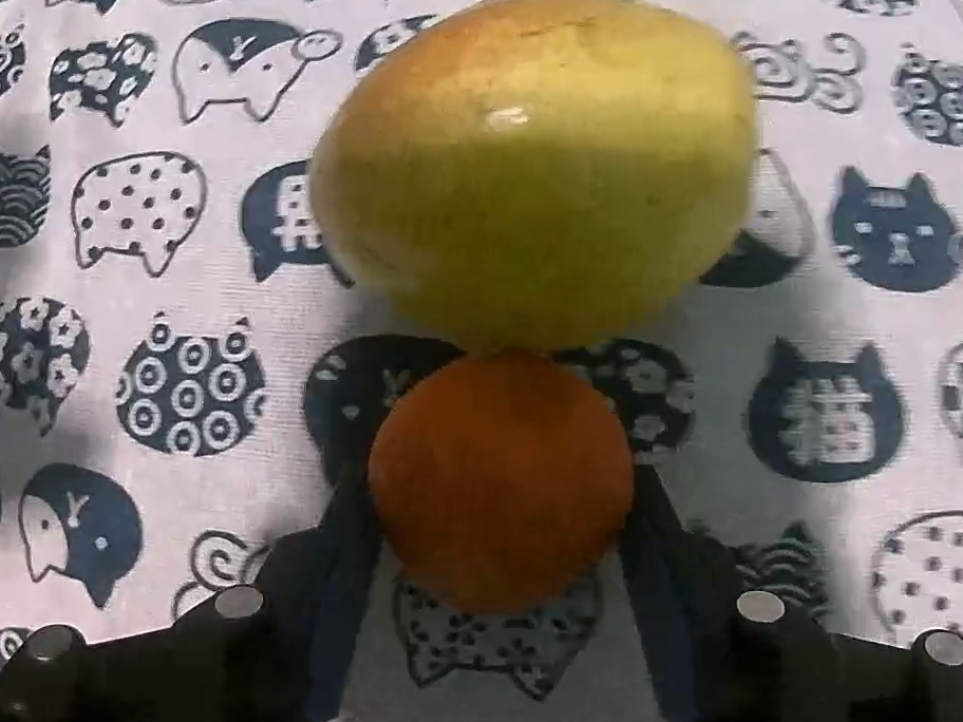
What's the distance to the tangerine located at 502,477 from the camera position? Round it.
~10 centimetres
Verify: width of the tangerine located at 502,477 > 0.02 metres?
Yes
